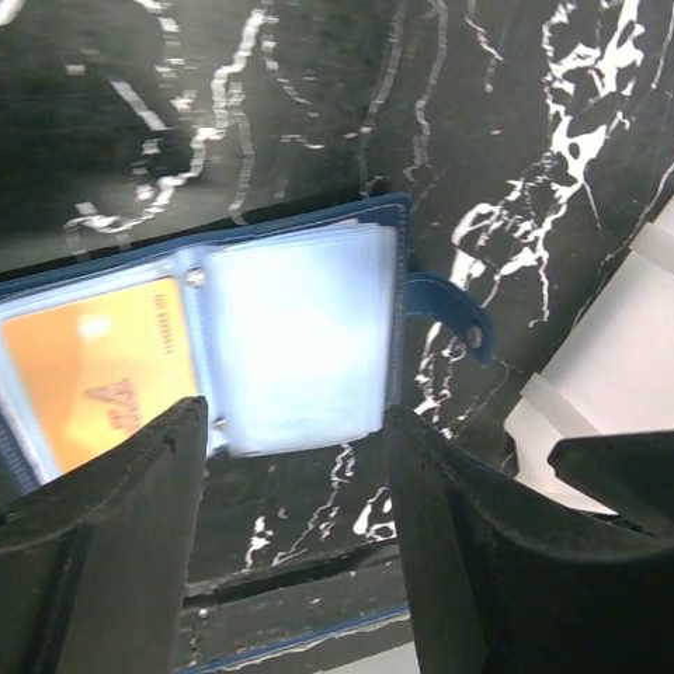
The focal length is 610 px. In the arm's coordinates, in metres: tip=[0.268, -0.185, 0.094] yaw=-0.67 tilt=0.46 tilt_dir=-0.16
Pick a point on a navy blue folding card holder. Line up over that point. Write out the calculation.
Navy blue folding card holder: at (302, 291)
Spot straight below the gripper: (209, 276)
Error right in the image: about 0.032 m
Error up in the image: about -0.012 m
Image right, in the arm's axes = (cos(yaw), sin(yaw)) = (cos(-0.67), sin(-0.67)) = (0.784, -0.621)
Image up, in the arm's axes = (-sin(yaw), cos(yaw)) = (0.621, 0.784)
Move = error right * image right + error up * image up = 0.032 * (0.784, -0.621) + (-0.012) * (0.621, 0.784) = (0.018, -0.029) m
New position = tip + move = (0.268, -0.185) + (0.018, -0.029) = (0.286, -0.214) m
Distance to move = sqrt(0.018^2 + (-0.029)^2) = 0.034 m
Lined up already (within 0.02 m)? 0.034 >= 0.02, so no
